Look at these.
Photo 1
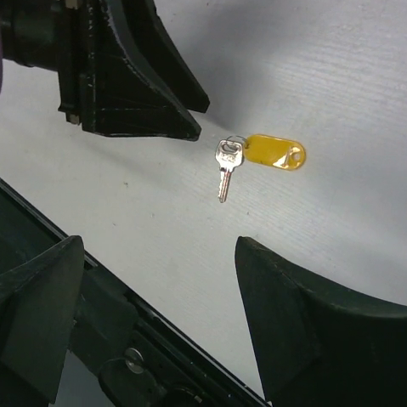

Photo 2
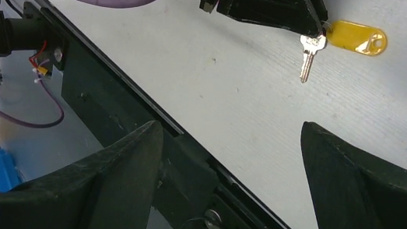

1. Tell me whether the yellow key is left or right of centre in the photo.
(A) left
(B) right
B
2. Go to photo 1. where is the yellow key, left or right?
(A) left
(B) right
B
